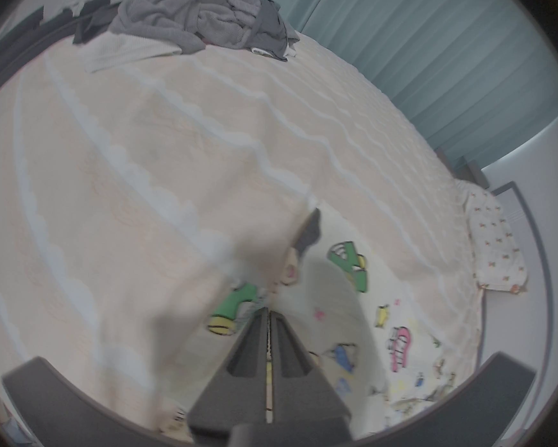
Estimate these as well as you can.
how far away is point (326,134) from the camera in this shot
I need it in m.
About 0.192 meters.
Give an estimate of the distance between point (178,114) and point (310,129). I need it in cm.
About 14.1 centimeters.
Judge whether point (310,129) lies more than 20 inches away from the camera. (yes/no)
No.
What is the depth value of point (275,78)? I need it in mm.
About 205 millimeters.
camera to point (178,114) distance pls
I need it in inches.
About 4.5 inches.
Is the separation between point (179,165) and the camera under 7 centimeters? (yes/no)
No.
